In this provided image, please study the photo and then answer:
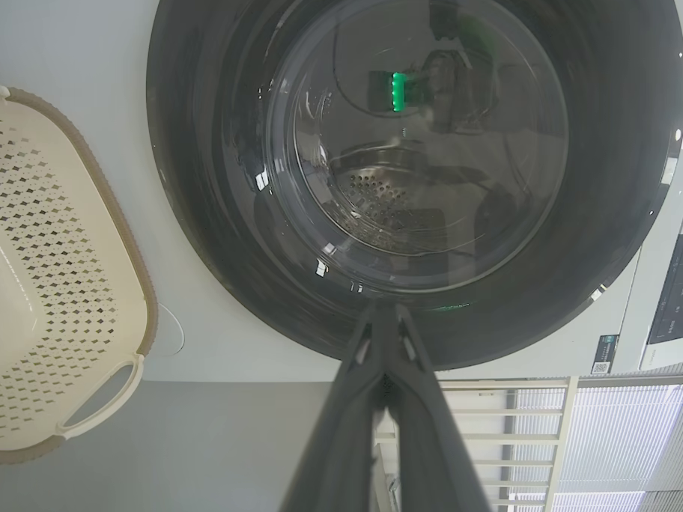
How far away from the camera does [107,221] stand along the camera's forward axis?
44.7cm

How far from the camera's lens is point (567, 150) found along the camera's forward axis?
1.072 ft

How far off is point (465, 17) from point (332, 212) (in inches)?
9.09

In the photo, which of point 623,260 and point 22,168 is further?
point 22,168

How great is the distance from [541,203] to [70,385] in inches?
20.99

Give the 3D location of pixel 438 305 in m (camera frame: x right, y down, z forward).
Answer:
(0.115, 0.059, 0.418)

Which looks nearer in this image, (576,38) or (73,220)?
(576,38)

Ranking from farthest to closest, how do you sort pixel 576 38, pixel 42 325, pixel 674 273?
pixel 42 325, pixel 674 273, pixel 576 38

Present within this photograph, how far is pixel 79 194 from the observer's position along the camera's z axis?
432 mm

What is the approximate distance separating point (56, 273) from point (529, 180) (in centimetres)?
55.3

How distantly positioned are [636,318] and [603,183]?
0.210 metres

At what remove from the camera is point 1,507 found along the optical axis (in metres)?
0.414

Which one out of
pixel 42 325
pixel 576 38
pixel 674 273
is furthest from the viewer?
pixel 42 325

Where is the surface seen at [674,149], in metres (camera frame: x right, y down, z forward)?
(0.300, -0.099, 0.287)

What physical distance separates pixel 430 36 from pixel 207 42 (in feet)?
0.646

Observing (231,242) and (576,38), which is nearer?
(576,38)

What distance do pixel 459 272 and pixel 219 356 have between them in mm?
361

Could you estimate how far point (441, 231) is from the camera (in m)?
0.406

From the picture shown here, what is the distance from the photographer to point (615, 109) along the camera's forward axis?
0.288 metres

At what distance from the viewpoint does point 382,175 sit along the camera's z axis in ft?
1.314

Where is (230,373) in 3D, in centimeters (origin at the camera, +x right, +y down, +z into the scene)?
(-16.2, 17.6, 56.1)

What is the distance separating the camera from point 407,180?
39.7 cm

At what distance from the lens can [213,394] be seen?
81.5 centimetres
